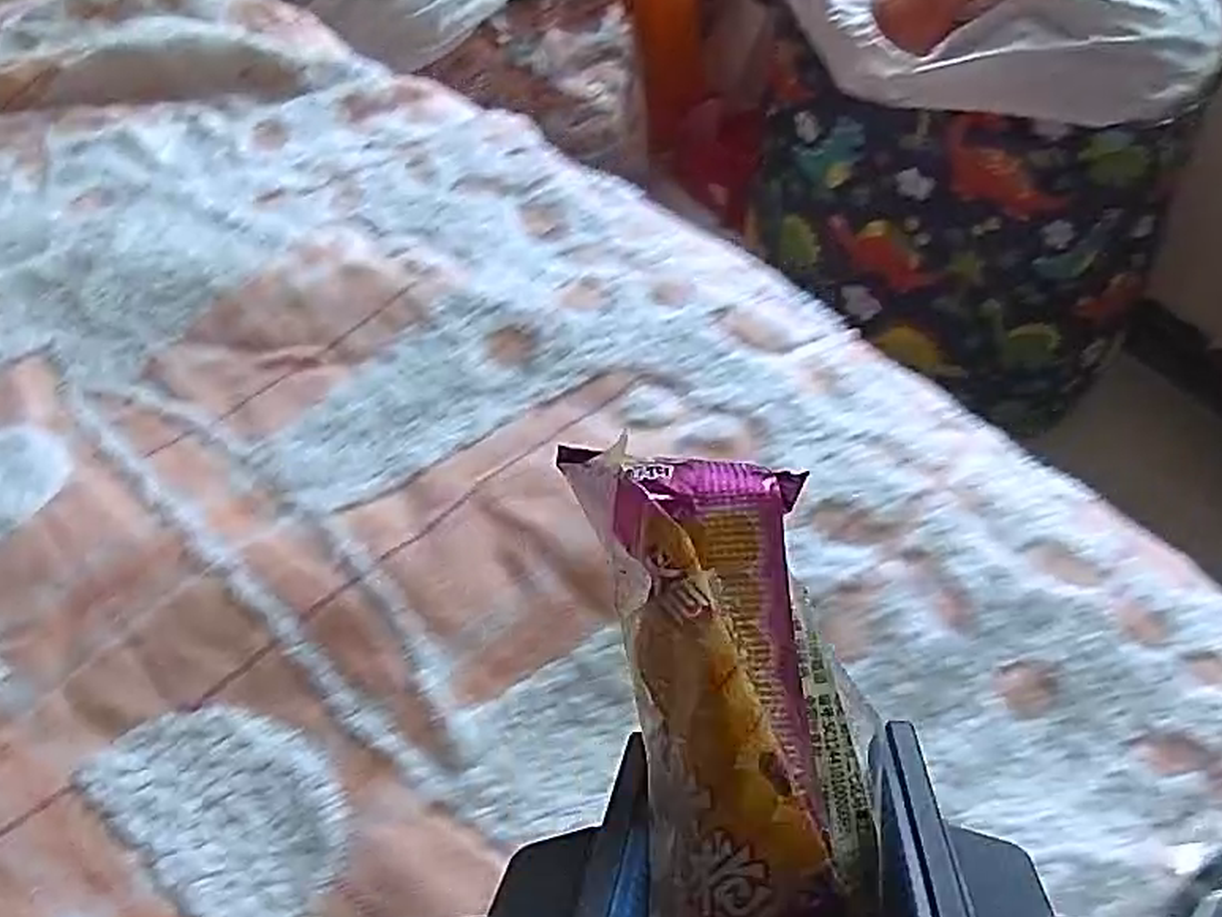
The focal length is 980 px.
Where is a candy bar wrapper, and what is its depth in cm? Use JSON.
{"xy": [762, 811], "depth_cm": 9.9}
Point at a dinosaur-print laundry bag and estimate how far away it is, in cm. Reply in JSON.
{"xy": [991, 247], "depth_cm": 99.3}
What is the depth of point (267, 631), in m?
0.192
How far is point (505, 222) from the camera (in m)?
0.320
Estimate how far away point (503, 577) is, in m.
0.219
